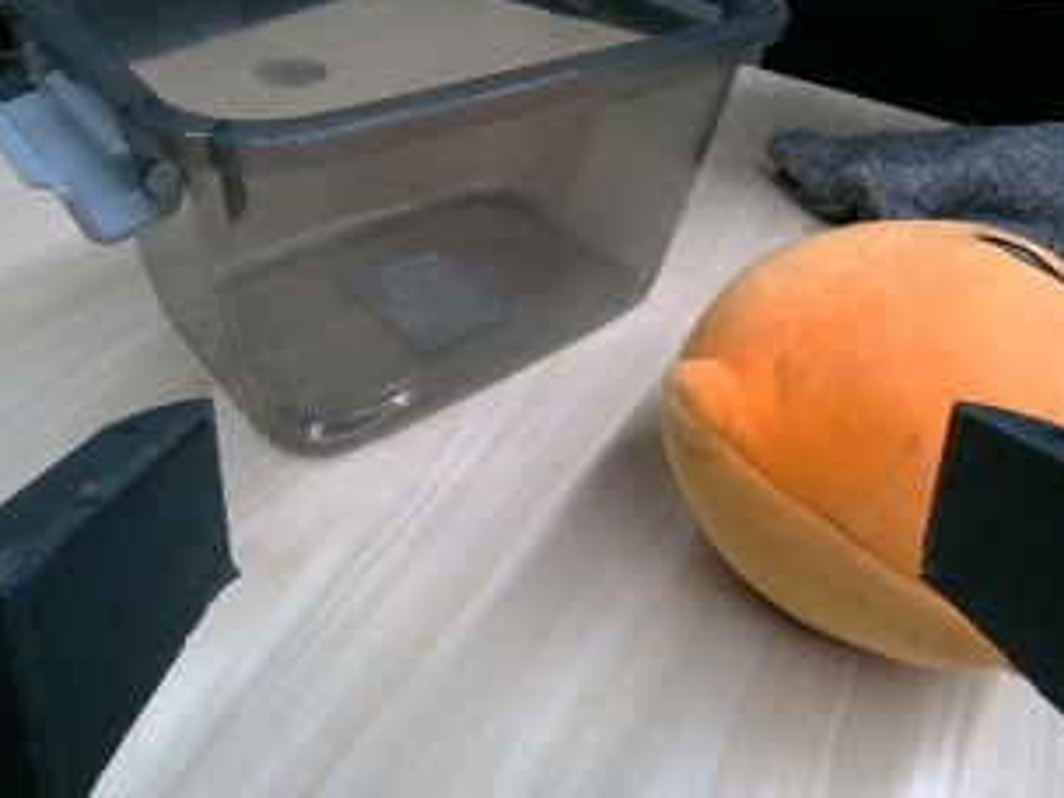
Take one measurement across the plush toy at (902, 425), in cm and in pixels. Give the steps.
Real span ≈ 12.3 cm
Edges: (771, 600), (1038, 245)
Apparent span = √((1038 - 771)² + (600 - 245)²) = 444 px
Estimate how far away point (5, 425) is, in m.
0.27
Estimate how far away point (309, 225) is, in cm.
20.3
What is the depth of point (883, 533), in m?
0.17
